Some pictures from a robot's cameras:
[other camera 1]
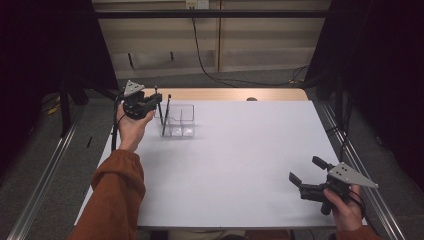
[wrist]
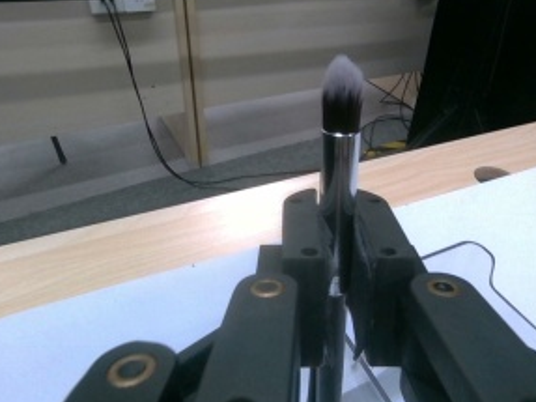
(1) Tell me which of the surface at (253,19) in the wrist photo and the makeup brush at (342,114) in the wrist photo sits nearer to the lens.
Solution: The makeup brush at (342,114) in the wrist photo.
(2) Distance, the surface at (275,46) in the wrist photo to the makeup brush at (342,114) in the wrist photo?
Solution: Approximately 1.47 metres.
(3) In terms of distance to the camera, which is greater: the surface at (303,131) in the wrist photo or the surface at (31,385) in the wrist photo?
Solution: The surface at (303,131) in the wrist photo.
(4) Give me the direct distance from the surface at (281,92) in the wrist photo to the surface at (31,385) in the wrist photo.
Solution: Approximately 1.45 metres.
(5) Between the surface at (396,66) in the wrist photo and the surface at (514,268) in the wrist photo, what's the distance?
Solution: Approximately 1.62 metres.
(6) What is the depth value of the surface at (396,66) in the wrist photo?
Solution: Approximately 1.75 metres.
